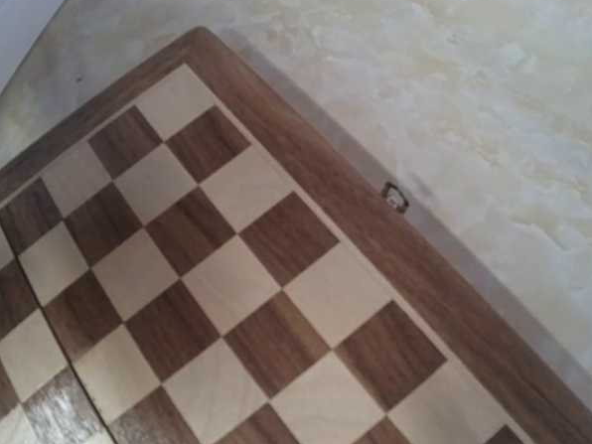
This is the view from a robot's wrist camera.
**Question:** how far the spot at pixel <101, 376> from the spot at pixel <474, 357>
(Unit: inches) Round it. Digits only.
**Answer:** 6

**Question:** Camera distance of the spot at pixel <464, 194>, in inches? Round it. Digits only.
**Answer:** 9

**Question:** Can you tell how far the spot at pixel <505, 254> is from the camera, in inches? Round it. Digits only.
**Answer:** 8

